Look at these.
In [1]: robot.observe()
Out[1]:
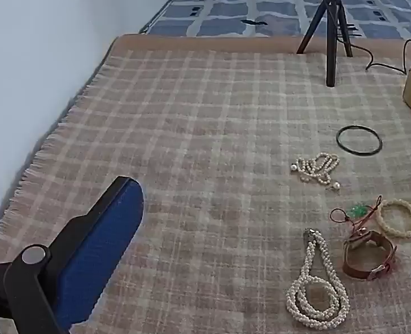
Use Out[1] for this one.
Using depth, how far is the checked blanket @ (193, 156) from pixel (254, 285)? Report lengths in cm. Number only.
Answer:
21.2
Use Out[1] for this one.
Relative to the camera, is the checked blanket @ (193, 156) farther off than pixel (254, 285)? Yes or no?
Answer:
yes
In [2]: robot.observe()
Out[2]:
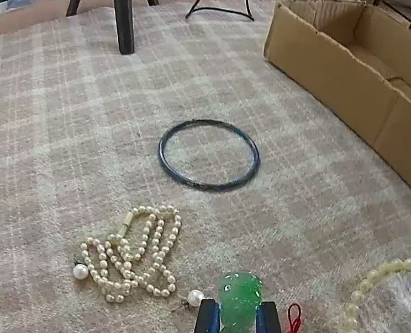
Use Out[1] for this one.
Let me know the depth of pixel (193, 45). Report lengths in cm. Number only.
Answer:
75.0
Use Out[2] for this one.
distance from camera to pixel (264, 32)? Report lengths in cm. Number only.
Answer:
38.8
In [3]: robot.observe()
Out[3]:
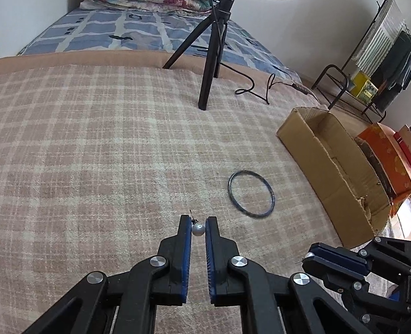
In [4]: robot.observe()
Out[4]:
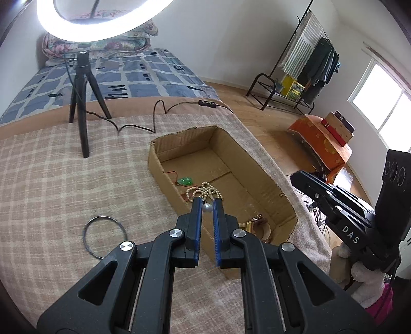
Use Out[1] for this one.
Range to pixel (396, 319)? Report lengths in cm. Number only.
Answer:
29.0
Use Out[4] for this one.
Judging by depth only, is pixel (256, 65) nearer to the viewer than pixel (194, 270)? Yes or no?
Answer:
no
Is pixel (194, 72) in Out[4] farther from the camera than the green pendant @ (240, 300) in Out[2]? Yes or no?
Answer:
yes
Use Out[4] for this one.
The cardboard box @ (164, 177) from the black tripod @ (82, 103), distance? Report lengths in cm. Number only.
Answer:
21.2
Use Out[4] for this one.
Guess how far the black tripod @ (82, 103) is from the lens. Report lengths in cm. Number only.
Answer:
20.9
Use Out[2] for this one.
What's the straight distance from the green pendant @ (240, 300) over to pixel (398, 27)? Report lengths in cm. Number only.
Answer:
38.9
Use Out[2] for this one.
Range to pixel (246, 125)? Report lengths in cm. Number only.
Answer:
26.3
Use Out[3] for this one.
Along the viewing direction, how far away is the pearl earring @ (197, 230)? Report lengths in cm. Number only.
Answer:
11.7
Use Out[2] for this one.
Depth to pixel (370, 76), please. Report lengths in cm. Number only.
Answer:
23.1
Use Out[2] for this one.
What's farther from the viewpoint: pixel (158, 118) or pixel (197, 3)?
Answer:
pixel (197, 3)
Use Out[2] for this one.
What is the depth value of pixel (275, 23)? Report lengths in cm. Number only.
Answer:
30.1
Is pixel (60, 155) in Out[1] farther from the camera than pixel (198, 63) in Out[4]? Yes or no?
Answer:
no
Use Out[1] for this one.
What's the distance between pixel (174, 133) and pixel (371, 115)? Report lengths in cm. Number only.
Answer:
31.8
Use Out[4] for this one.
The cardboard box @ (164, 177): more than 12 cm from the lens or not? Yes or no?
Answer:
yes
